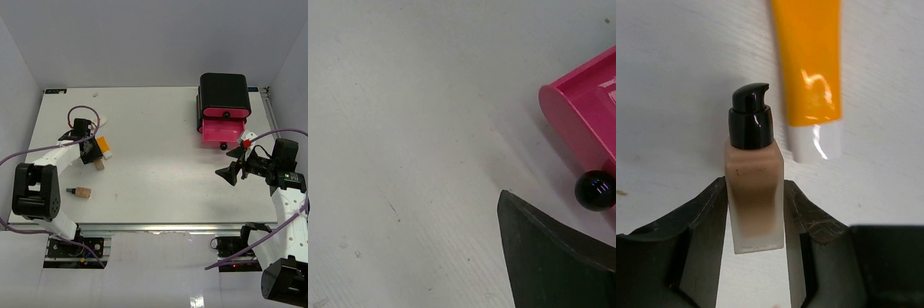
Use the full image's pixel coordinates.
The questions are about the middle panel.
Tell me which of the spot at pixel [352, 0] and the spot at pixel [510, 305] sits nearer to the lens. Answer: The spot at pixel [510, 305].
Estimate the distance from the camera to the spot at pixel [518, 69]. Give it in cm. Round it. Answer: 40 centimetres.
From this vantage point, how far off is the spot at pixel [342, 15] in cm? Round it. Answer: 40 centimetres.
